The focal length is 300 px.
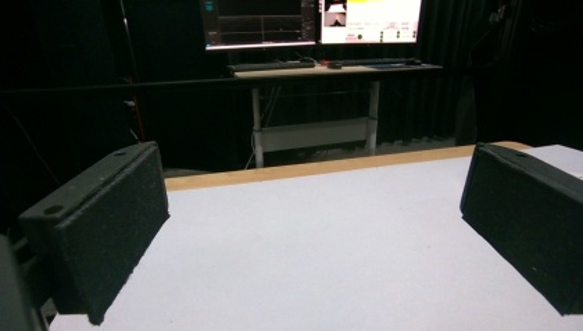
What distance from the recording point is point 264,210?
1.315 feet

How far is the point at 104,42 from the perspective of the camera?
4.204 ft

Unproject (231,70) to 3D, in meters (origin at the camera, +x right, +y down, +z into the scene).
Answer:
(-0.303, -0.477, 1.511)

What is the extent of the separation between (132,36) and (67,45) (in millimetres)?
712

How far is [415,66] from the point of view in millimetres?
1555

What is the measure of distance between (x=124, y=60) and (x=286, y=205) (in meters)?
1.935

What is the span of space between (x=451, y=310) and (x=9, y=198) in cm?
130.8

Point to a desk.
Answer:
(351, 70)

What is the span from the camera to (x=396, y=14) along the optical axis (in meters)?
1.788

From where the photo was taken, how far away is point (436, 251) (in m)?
0.314

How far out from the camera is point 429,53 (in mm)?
2437

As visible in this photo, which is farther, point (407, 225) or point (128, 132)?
point (128, 132)

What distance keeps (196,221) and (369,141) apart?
1841 millimetres

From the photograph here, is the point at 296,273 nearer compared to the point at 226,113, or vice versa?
the point at 296,273

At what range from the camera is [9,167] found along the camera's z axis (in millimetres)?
1003

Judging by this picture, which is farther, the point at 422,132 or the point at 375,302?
the point at 422,132

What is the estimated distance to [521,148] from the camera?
24.78 inches

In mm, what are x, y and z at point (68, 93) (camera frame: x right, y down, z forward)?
(-756, -243, 1015)
